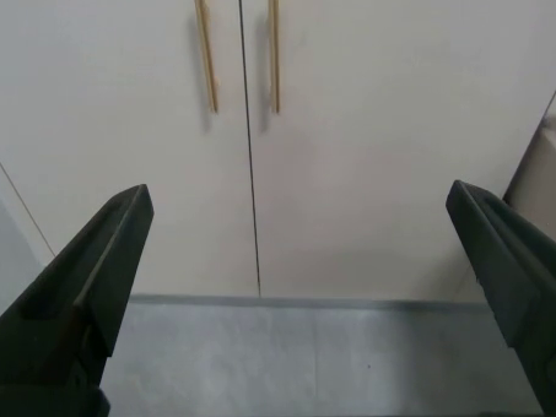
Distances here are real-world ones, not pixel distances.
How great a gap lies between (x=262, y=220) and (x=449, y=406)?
0.505 metres

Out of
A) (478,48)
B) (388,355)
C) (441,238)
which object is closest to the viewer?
(478,48)

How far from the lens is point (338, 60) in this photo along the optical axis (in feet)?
1.537

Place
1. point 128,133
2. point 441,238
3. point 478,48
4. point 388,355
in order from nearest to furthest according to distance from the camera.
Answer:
point 478,48 < point 128,133 < point 441,238 < point 388,355

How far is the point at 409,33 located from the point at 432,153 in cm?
17.5

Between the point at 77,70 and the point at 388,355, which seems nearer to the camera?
the point at 77,70

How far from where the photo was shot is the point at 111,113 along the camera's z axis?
51.9 centimetres

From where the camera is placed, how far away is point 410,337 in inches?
33.59

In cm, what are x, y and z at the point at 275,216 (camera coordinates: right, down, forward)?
(-0.4, 1.3, 64.8)

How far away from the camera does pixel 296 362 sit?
2.701 ft

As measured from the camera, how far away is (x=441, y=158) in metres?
0.561

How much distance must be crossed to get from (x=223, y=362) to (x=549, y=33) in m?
0.755

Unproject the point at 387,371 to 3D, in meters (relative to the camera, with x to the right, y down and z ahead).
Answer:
(0.218, 0.326, 0.805)

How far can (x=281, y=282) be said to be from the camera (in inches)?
30.45

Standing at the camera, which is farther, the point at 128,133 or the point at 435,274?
the point at 435,274

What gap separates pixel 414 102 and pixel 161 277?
0.538m

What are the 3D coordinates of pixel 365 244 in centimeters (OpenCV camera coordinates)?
(14.8, 6.2, 69.0)

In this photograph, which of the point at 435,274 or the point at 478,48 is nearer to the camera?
the point at 478,48

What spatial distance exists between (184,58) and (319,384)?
0.640 m

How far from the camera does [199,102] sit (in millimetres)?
509

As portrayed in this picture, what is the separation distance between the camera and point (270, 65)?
474 millimetres

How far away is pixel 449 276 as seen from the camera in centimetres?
74.5

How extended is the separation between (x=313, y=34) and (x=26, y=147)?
1.376ft
